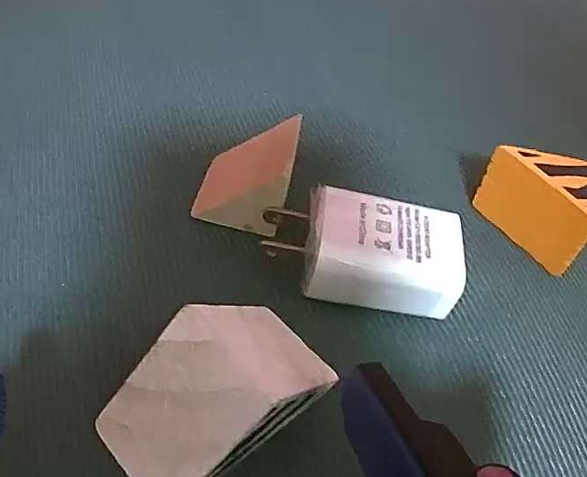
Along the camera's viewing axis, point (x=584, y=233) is 16 centimeters out.
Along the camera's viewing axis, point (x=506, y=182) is 18 centimeters out.
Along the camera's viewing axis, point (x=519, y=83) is 26 centimeters out.
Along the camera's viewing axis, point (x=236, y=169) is 17 centimeters out.
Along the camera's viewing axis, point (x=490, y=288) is 17 centimeters out.
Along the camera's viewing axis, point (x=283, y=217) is 18 centimeters out.
